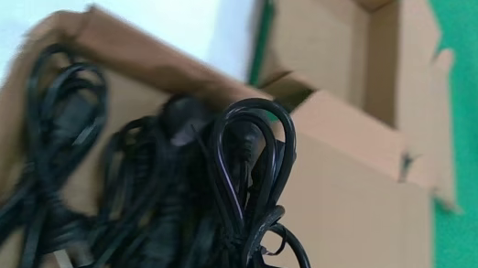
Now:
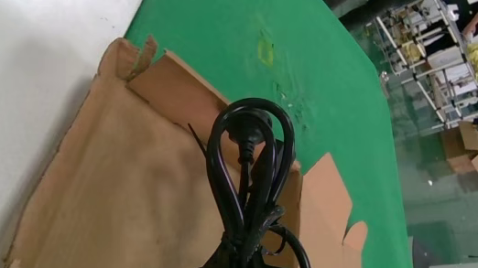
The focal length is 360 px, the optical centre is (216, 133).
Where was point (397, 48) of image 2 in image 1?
out of view
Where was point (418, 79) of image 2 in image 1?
out of view
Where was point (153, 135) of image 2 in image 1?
out of view
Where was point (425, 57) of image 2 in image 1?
out of view
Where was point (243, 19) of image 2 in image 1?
out of view
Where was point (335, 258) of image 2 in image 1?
[427, 66]
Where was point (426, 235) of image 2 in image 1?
out of view
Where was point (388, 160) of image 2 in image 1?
out of view
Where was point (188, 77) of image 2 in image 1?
out of view
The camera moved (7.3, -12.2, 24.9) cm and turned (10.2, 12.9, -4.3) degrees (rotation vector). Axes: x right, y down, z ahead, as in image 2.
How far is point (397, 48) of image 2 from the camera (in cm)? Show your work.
Match in image 1: out of view, so can't triangulate
Estimated depth ≈ 385.7 cm
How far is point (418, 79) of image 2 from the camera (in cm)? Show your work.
Match in image 1: out of view, so can't triangulate
Estimated depth ≈ 424.1 cm
